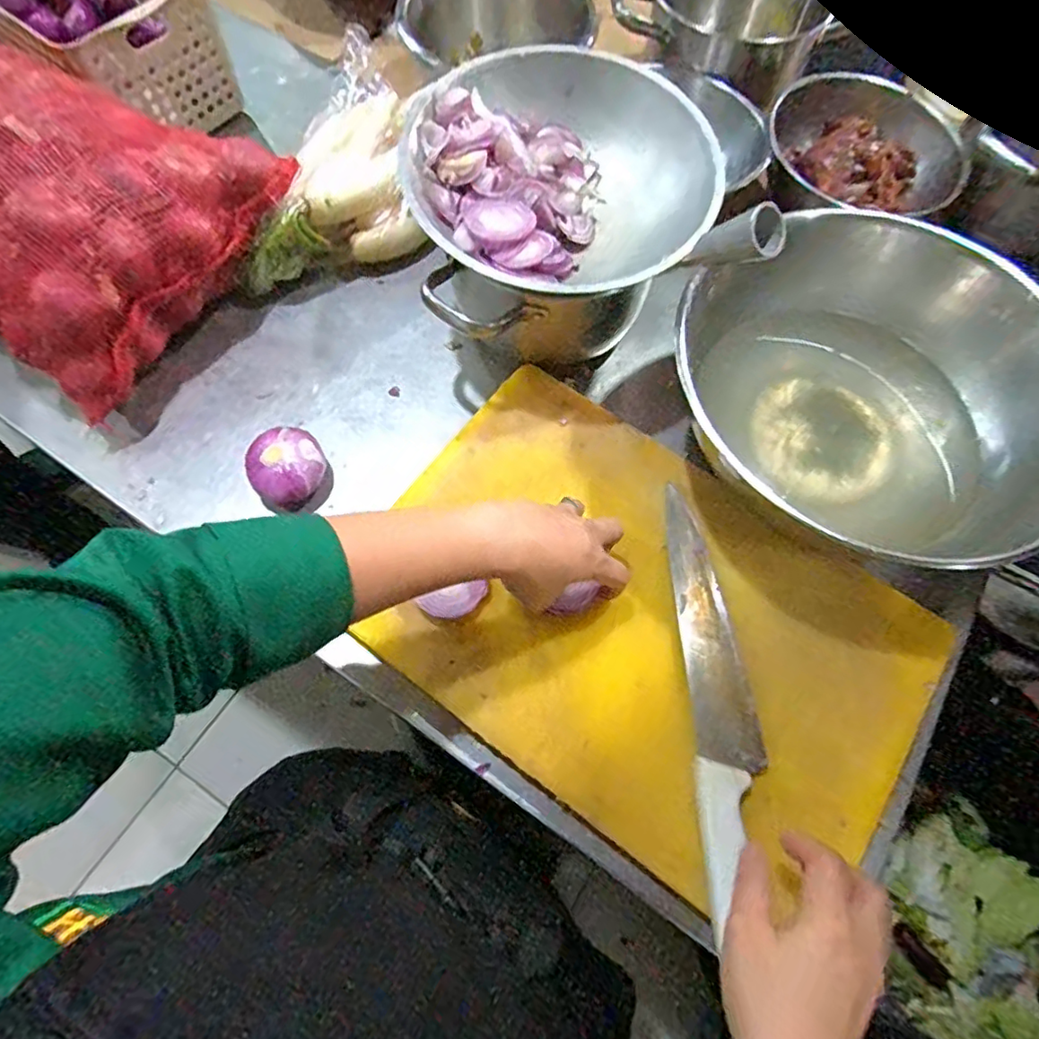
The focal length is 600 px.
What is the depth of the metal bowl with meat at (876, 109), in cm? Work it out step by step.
Endpoints: (770, 144), (964, 144)
True span ≈ 22.0 cm
Span in pixels = 964 - 770 = 194 px
Depth = focal length × true span / span in pixels = 600 × 22.0 / 194 = 68.0 cm
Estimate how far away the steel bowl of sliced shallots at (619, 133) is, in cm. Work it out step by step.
Endpoints: (409, 209), (779, 211)
True span ≈ 32.6 cm
Span in pixels = √((779 - 409)² + (211 - 209)²) = 370 px
Depth = focal length × true span / span in pixels = 600 × 32.6 / 370 = 52.9 cm
